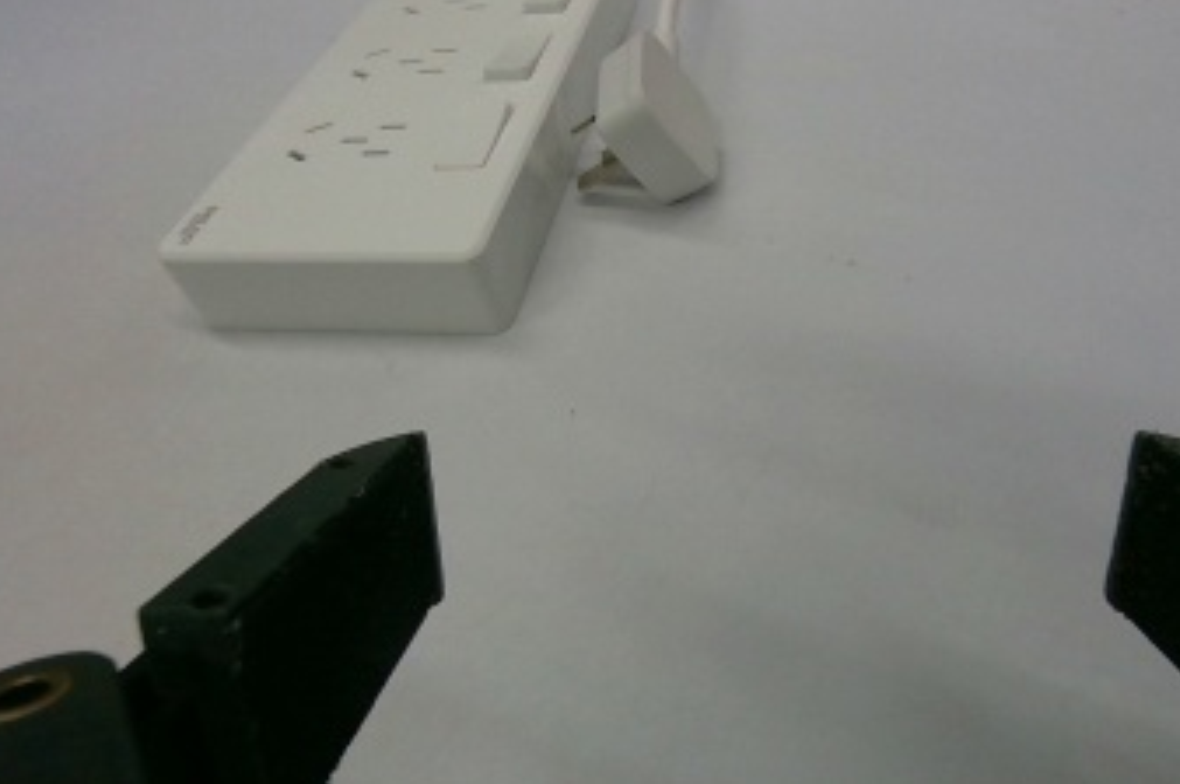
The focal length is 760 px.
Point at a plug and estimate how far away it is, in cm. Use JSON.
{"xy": [656, 120], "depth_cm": 19.3}
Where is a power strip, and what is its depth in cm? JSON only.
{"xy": [365, 229], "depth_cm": 18.3}
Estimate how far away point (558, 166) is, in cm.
22.0
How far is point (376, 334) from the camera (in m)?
0.194
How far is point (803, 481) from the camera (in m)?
0.155
